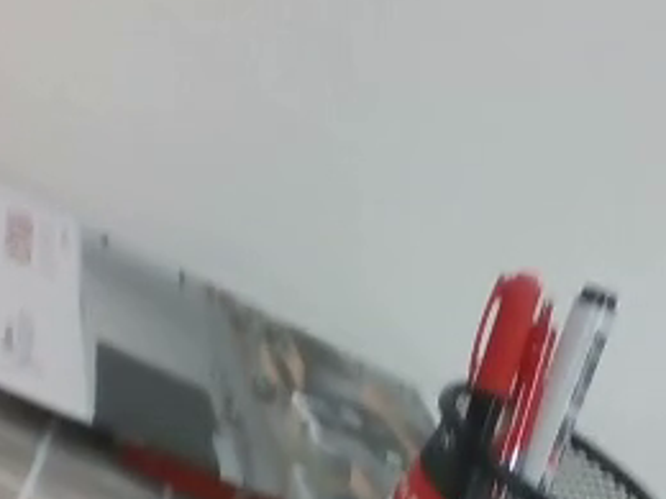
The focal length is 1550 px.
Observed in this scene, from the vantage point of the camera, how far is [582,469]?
0.540 metres

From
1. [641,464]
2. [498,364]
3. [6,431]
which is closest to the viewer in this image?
[498,364]

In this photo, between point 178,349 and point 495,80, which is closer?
point 178,349

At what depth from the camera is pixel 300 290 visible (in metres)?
0.795

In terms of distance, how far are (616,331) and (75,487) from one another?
349 mm

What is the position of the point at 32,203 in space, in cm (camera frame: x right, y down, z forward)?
(-14.0, -2.1, 72.9)

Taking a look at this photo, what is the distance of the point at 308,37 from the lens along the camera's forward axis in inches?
29.68

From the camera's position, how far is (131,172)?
780 mm

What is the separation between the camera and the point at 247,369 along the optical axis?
67.9 centimetres

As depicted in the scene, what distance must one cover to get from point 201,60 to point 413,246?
139 mm

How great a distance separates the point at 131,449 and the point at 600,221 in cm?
30.1

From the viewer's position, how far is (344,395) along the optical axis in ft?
2.376

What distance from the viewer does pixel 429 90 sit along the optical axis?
0.758 m

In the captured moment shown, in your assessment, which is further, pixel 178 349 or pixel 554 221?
pixel 554 221

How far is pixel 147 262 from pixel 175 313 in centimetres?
5.3

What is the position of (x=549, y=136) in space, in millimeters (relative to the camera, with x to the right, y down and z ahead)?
(105, -54, 763)

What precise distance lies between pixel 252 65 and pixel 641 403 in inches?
10.44

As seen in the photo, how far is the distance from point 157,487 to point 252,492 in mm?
37

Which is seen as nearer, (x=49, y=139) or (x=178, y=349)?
(x=178, y=349)

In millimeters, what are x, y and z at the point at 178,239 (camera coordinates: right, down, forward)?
(-78, -5, 788)

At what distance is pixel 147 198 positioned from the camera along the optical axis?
78.3 cm

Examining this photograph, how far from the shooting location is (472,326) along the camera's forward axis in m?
0.796

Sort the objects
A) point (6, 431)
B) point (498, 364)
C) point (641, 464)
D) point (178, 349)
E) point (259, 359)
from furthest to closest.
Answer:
point (641, 464), point (259, 359), point (178, 349), point (6, 431), point (498, 364)
